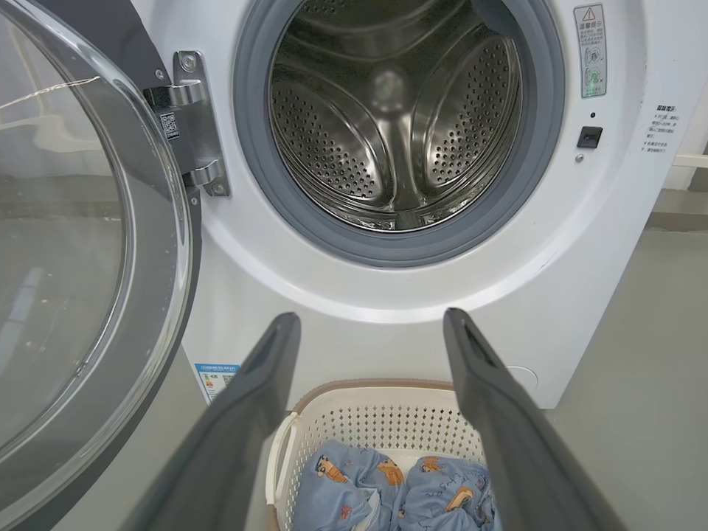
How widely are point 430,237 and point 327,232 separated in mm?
121

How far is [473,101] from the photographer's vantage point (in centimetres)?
58.5

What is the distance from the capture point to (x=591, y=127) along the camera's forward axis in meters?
0.334

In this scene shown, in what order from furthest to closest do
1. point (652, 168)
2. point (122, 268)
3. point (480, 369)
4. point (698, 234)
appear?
point (698, 234) → point (652, 168) → point (122, 268) → point (480, 369)

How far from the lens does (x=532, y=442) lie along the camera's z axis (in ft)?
0.215

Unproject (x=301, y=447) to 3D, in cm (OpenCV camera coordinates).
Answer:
(-6.5, 22.8, 46.4)

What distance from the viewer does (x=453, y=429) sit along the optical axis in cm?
51.2

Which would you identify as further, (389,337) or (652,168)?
(389,337)

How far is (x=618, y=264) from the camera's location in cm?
40.6

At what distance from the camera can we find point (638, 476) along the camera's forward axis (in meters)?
0.490

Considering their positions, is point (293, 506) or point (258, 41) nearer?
point (258, 41)

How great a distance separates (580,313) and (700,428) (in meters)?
0.357

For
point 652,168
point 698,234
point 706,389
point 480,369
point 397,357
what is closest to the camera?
point 480,369

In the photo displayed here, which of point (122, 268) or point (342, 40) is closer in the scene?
point (122, 268)

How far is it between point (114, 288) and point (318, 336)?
26.1 cm

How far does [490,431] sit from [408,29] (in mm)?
599

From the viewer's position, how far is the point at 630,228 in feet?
1.240

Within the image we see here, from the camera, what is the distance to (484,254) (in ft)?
1.405

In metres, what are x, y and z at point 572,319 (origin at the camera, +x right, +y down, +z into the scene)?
(0.289, 0.073, 0.459)

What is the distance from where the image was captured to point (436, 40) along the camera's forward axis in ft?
1.763

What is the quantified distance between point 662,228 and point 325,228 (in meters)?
1.253

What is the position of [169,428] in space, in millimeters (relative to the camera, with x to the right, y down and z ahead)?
(-288, 257, 591)

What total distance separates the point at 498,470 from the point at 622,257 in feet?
1.444
